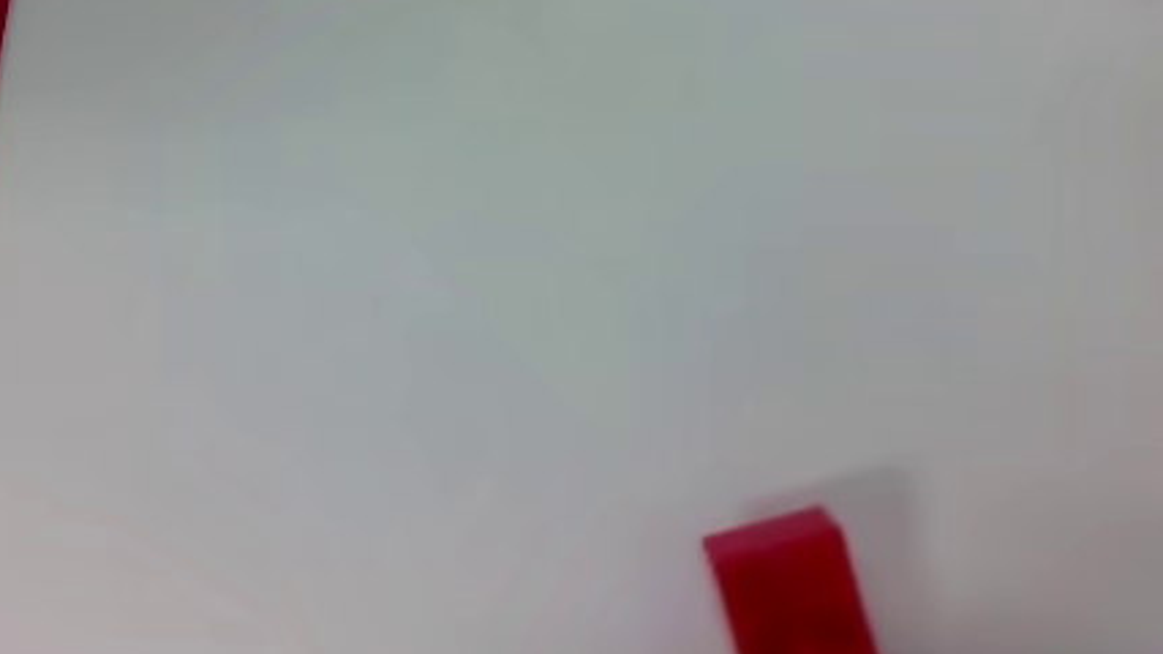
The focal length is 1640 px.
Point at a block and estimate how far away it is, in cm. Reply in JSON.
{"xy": [802, 619], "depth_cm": 19.6}
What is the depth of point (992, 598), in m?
0.203
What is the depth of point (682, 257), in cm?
21.6
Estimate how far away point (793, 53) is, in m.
0.222
